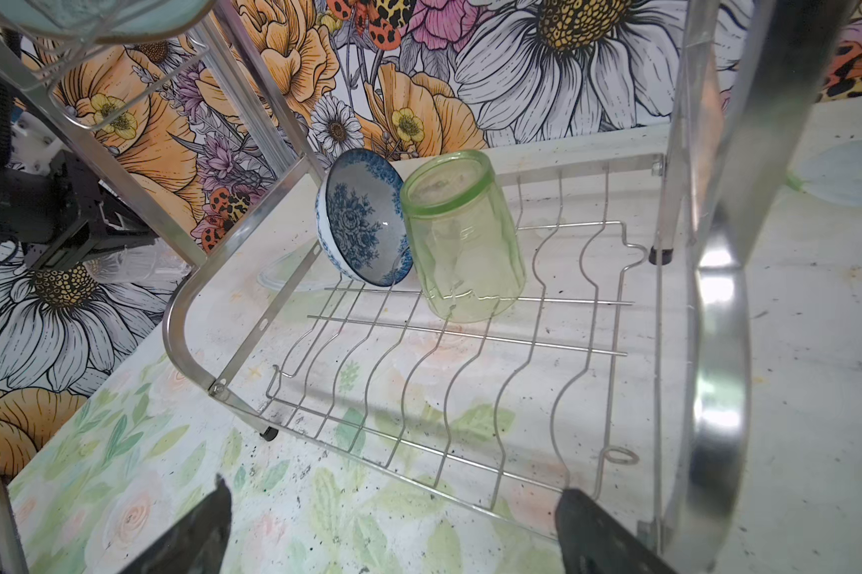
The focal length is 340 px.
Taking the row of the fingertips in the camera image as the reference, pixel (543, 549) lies below it.
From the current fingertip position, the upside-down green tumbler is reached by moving 1.8 in right, 1.3 in up and 5.8 in forward.
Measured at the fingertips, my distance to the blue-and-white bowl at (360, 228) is 11.8 in.
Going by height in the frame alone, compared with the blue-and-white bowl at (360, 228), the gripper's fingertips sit lower.
